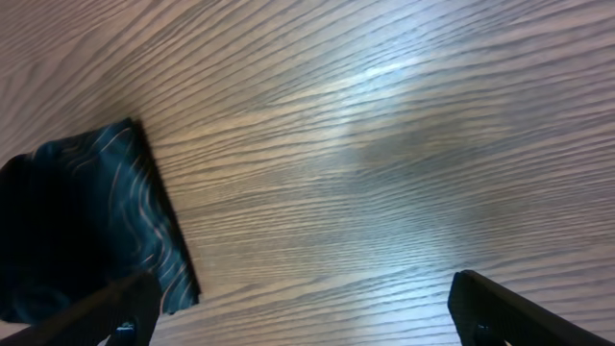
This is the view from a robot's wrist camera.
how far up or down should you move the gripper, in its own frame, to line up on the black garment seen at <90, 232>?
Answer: down 119 mm
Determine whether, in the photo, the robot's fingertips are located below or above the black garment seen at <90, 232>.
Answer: below
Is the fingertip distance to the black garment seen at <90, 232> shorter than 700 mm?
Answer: yes
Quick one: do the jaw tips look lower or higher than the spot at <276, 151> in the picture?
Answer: lower
